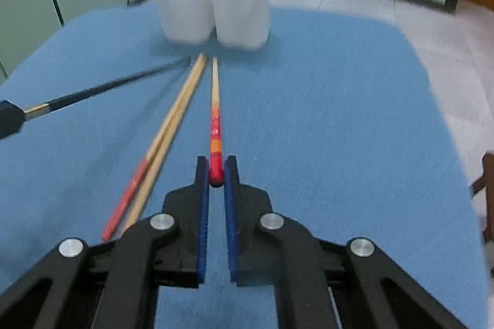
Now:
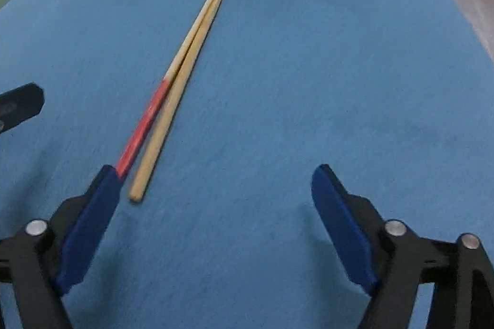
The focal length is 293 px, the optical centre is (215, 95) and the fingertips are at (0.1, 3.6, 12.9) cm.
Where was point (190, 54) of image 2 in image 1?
[168, 135]
